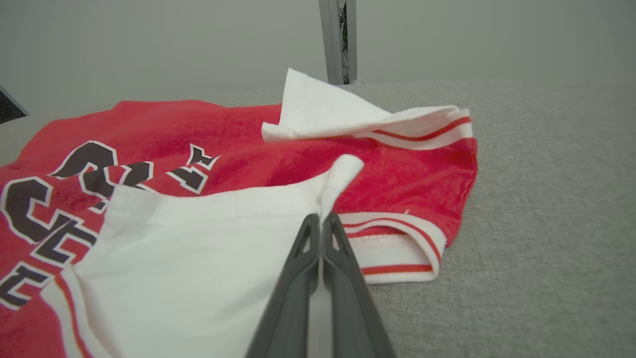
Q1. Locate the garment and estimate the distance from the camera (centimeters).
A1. (249, 134), 19 cm

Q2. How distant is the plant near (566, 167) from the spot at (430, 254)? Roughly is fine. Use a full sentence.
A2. This image doesn't seem to have a plant in it.

